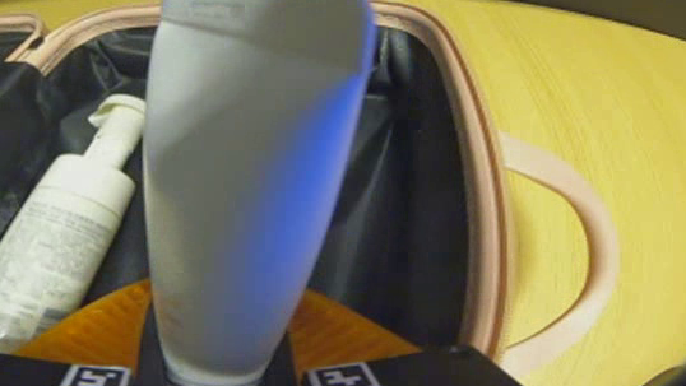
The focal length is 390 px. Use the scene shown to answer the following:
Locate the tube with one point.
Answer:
(242, 170)

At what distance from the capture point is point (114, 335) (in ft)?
0.277

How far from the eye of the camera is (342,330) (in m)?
0.109

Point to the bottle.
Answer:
(51, 247)

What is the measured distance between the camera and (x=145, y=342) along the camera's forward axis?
0.281ft

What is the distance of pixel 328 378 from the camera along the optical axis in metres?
0.077

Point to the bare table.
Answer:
[663, 145]

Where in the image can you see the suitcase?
[485, 209]
